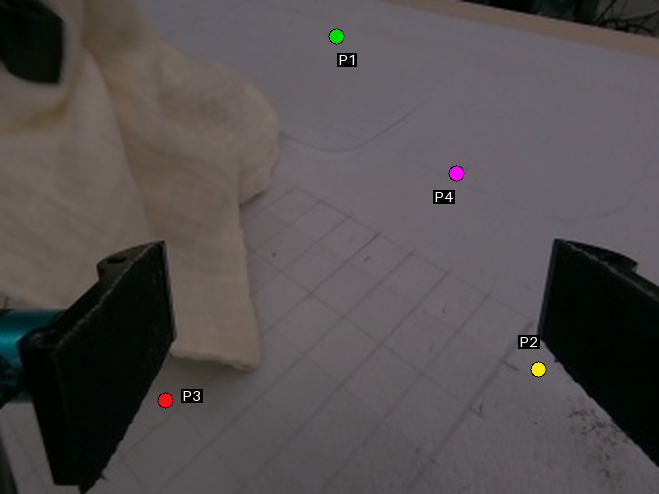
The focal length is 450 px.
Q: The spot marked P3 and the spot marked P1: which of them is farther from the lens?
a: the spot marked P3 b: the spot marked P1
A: b
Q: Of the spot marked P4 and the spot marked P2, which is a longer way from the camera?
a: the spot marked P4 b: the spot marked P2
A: a
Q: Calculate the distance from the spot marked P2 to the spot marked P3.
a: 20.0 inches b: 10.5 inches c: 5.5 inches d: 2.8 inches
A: c
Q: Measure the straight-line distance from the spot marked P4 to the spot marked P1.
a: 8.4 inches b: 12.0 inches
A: a
